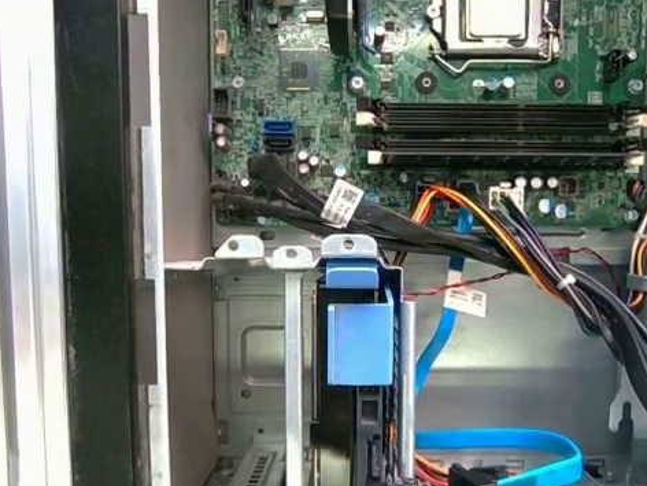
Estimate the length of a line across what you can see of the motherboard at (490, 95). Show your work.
Real size ≈ 24.0 cm
Edges: (213, 93), (643, 97)
Size in the image = √((643 - 213)² + (97 - 93)²) = 430 px
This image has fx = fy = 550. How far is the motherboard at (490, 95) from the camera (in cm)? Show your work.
Distance = focal length · real size / size in the image = 550 · 24.0 / 430 = 30.7 cm
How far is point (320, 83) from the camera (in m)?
0.30
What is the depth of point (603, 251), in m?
0.32
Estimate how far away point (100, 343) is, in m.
0.16
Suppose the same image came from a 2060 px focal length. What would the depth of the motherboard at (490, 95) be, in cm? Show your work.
Distance = focal length · real size / size in the image = 2060 · 24.0 / 430 = 115.0 cm
